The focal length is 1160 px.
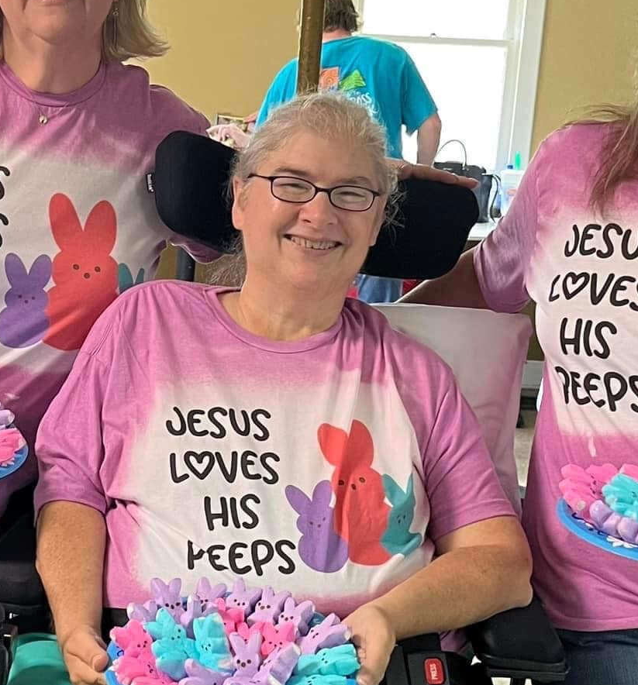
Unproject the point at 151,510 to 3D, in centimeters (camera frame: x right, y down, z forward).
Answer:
(-21, 21, 141)

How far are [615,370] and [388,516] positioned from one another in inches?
12.8

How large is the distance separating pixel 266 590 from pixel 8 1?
31.5 inches

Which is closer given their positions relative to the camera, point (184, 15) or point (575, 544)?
point (575, 544)

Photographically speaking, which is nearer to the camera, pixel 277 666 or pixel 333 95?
pixel 277 666

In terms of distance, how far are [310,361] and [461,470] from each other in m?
0.24

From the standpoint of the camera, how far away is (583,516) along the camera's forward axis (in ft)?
4.06

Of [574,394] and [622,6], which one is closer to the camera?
[574,394]

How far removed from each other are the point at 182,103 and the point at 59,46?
245mm

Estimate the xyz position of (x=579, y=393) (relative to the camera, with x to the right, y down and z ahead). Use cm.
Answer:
(31, 6, 138)

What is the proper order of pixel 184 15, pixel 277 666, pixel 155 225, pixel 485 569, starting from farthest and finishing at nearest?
1. pixel 184 15
2. pixel 155 225
3. pixel 485 569
4. pixel 277 666

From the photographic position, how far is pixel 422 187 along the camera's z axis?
1.63 m

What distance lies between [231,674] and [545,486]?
512 millimetres

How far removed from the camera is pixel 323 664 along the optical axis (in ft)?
3.71

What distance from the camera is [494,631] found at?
4.23 feet

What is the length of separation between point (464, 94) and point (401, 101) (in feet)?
6.64

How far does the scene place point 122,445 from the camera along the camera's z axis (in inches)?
56.7

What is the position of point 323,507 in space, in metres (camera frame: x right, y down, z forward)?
(0.01, 0.20, 1.40)

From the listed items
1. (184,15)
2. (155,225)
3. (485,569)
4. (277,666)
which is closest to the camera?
(277,666)

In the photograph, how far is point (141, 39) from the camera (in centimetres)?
162

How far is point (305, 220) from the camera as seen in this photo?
4.80 feet

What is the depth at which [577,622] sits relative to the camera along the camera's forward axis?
1.35 meters

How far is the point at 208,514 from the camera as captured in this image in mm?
1392
